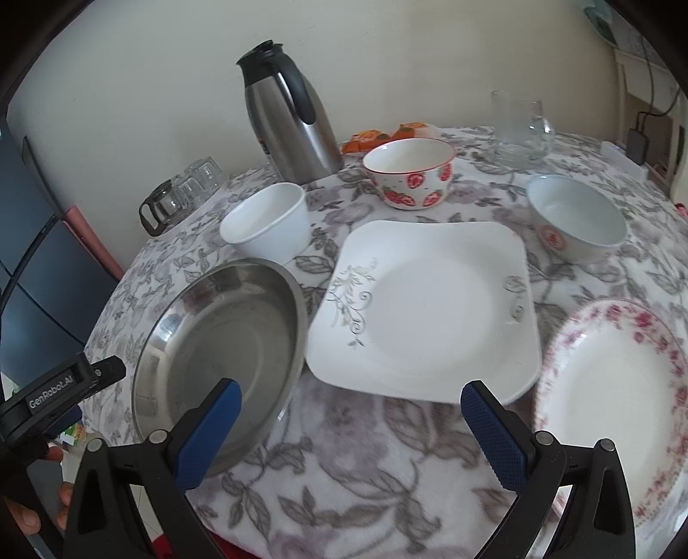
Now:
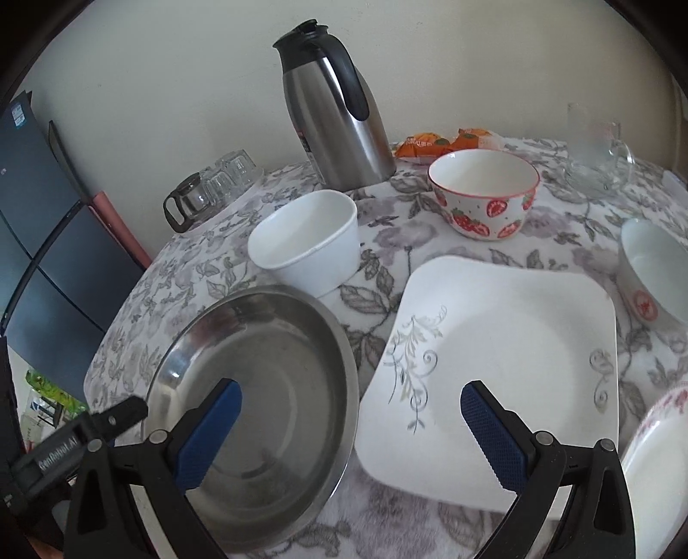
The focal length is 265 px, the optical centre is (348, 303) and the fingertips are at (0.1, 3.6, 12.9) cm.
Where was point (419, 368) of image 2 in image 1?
[357, 304]
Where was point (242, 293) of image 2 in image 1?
[217, 269]
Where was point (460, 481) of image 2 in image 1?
[396, 382]
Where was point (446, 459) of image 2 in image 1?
[383, 367]
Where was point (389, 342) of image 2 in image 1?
[330, 284]
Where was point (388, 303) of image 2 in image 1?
[333, 264]
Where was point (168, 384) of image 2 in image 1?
[157, 347]
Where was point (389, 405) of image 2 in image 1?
[331, 329]
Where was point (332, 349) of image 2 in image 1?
[289, 300]
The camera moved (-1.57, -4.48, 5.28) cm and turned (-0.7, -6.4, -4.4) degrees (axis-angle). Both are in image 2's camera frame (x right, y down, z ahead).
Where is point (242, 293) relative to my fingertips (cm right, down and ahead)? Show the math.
Same point in image 1: (217, 269)
Lens distortion: too large to triangulate
Estimated depth ≈ 24.8 cm
Right of the camera ≈ -10.6 cm
Down from the camera ≈ -1.0 cm
From the fingertips = (right, down, depth) - fingertips = (-10.6, -1.0, 24.8) - (0.1, 3.6, 12.9) = (-10.7, -4.6, 11.9) cm
Between the fingers? no
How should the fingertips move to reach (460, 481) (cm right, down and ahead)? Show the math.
Same point in image 1: (396, 382)
Lens distortion: too large to triangulate
Estimated depth ≈ 11.2 cm
Right of the camera ≈ 6.2 cm
Down from the camera ≈ 9.8 cm
From the fingertips = (right, down, depth) - fingertips = (6.2, 9.8, 11.2) - (0.1, 3.6, 12.9) = (6.1, 6.2, -1.7) cm
Between the fingers? no
